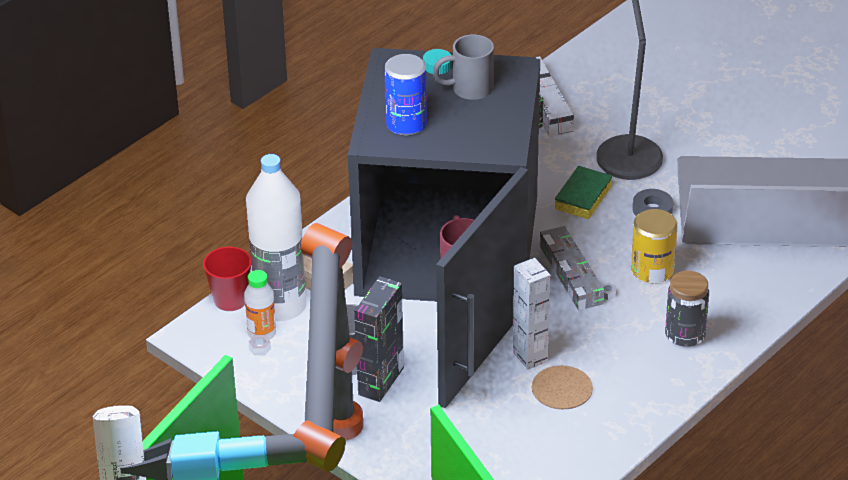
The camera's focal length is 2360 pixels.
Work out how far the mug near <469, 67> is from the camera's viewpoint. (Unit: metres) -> Around 3.86 m
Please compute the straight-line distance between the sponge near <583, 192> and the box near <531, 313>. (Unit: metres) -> Around 0.44 m
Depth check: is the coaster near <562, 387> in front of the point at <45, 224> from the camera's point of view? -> Yes
